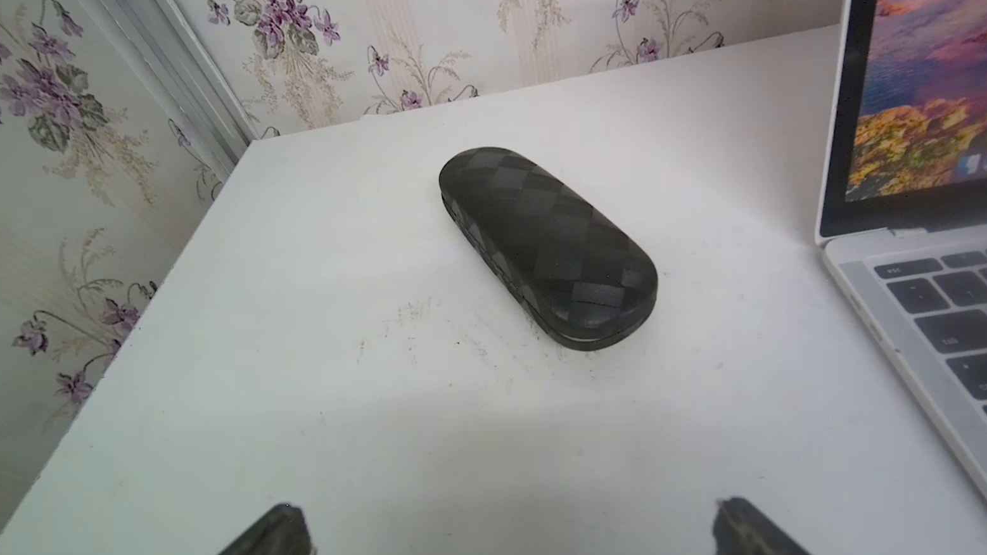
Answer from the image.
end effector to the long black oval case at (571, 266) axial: 11.9 centimetres
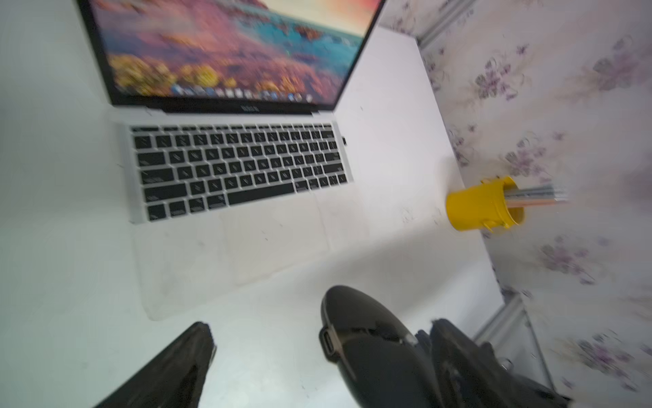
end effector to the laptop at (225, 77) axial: 23.9 centimetres
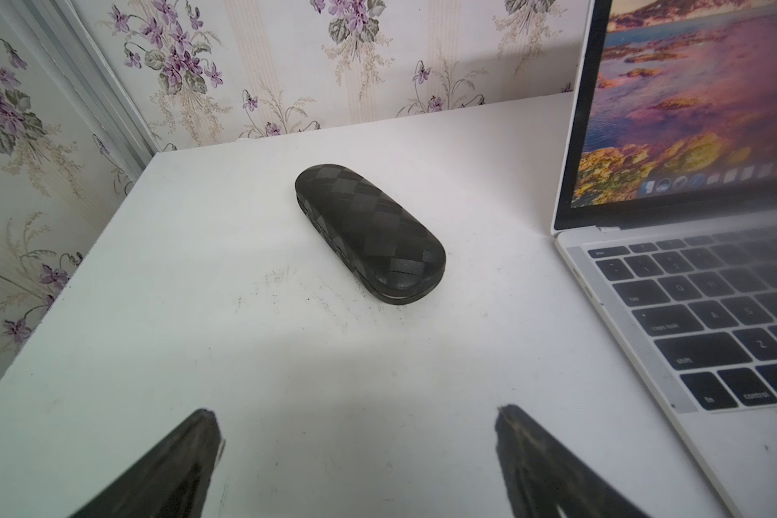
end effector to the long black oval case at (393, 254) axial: 11.0 centimetres
